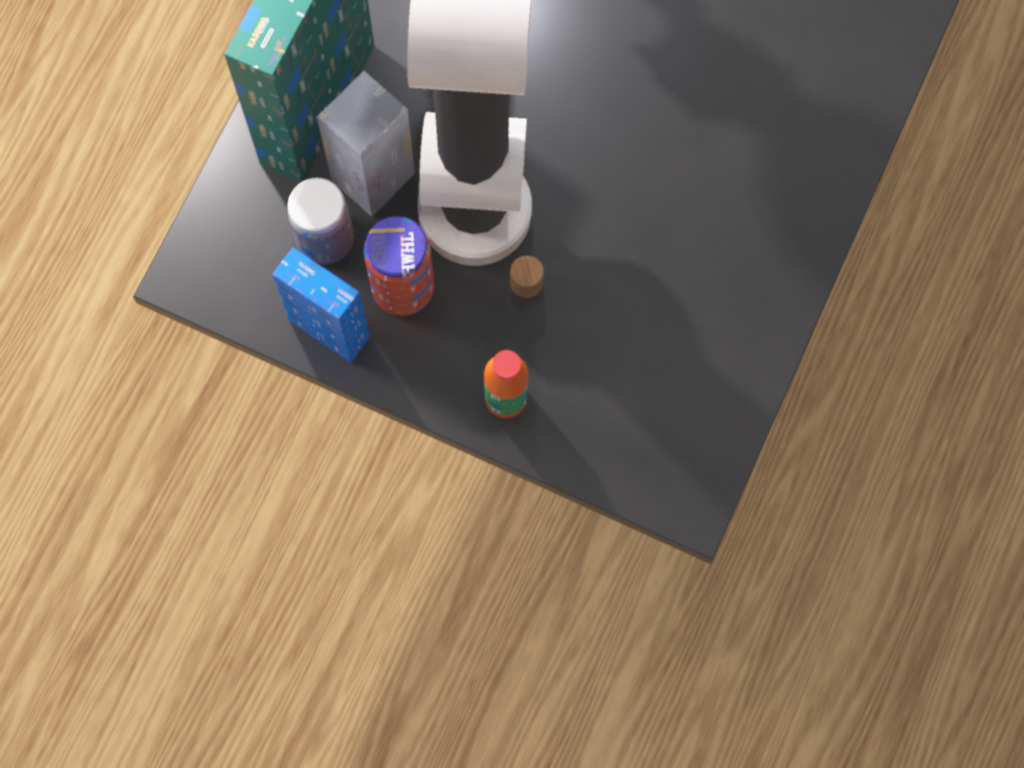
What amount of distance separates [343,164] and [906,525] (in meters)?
1.265

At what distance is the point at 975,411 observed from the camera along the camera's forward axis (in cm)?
307.0

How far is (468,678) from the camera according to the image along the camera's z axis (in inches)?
116.38

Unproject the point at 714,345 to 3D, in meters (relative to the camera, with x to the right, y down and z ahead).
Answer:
(0.234, -0.045, 2.231)

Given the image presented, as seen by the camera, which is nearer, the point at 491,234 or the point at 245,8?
the point at 491,234

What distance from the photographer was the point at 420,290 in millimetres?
2167

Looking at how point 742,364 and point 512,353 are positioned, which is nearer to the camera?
point 512,353

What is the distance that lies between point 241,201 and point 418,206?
0.213m

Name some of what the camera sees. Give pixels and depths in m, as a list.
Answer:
- box (295,73): 2.053 m
- jar (399,265): 2.094 m

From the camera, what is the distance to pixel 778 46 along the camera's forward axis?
2327 millimetres

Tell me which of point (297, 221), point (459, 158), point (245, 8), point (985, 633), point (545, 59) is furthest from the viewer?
point (245, 8)

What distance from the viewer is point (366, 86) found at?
2.096 metres

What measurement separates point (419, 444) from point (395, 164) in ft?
3.016

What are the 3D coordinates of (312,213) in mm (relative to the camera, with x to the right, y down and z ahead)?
(-222, -190, 2143)

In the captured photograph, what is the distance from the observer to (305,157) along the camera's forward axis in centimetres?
224.2

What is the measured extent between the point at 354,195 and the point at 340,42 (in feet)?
0.599

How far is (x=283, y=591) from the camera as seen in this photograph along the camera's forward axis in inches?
117.63

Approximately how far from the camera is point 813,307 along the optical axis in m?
2.244
